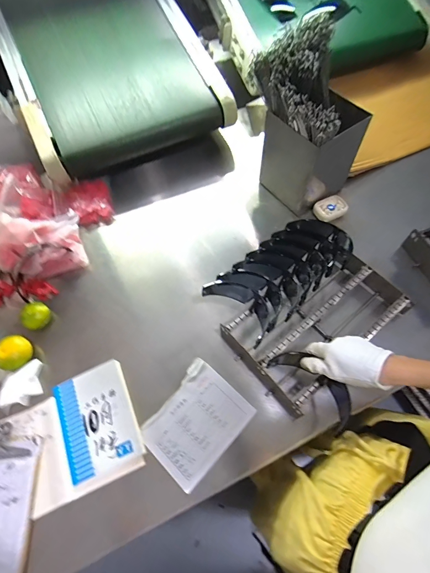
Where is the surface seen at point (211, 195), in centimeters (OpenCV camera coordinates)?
(-0.9, -22.6, 80.1)

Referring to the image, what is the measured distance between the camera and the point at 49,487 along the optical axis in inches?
20.88

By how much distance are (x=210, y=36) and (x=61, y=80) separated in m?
0.592

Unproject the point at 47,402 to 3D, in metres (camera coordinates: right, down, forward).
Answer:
(-0.308, 0.214, 0.593)

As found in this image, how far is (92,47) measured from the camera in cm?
86.6

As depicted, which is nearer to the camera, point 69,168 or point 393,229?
point 69,168

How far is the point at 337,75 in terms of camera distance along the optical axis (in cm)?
105.8

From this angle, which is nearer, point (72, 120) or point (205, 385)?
point (205, 385)

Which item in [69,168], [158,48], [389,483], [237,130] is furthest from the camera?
[237,130]

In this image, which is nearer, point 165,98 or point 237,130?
point 165,98

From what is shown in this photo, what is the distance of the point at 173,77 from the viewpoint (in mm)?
831

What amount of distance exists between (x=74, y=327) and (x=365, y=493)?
58.3 cm

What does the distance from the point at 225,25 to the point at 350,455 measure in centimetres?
111.7

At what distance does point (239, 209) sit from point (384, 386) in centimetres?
52.7

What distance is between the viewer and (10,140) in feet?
3.054

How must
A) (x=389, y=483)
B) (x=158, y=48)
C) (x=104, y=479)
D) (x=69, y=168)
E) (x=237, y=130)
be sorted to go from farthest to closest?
1. (x=237, y=130)
2. (x=158, y=48)
3. (x=69, y=168)
4. (x=104, y=479)
5. (x=389, y=483)

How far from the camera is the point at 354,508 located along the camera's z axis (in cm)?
38.9

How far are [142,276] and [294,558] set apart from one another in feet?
1.763

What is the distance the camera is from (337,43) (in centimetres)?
118.2

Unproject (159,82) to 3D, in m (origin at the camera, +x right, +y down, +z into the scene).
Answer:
(-0.141, -0.519, 0.820)

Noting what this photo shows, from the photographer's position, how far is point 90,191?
0.800 metres

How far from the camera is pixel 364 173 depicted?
886 mm

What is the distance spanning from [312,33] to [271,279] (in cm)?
44.9
